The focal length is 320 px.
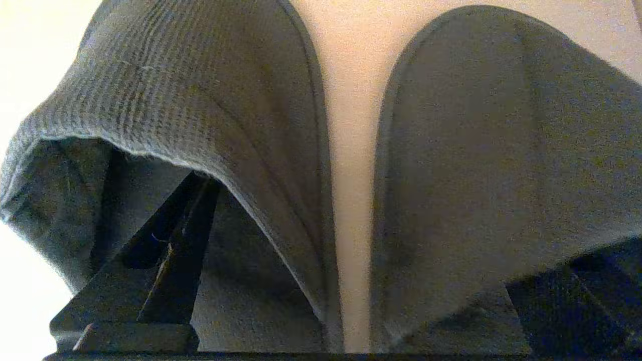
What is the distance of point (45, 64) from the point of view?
0.154 metres

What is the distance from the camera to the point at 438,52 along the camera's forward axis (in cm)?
13.8

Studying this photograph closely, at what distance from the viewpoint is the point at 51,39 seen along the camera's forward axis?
0.157 meters

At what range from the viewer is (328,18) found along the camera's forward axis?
0.164 metres

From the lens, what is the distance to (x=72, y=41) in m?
0.156

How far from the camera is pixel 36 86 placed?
0.151 m
